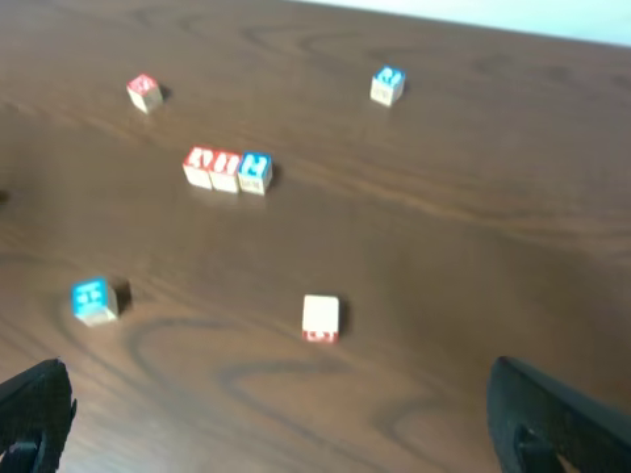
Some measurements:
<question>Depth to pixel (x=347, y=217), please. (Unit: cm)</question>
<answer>45.6 centimetres from the camera.</answer>
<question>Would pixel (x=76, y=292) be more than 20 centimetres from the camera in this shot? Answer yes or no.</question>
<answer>Yes</answer>
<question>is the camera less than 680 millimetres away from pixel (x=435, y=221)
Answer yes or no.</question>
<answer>Yes</answer>
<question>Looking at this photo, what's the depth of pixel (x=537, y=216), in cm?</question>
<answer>About 45.9 centimetres from the camera.</answer>
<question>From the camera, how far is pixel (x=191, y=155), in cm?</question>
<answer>About 46.0 centimetres from the camera.</answer>
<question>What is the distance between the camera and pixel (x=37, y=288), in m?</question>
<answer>Approximately 0.409 metres.</answer>
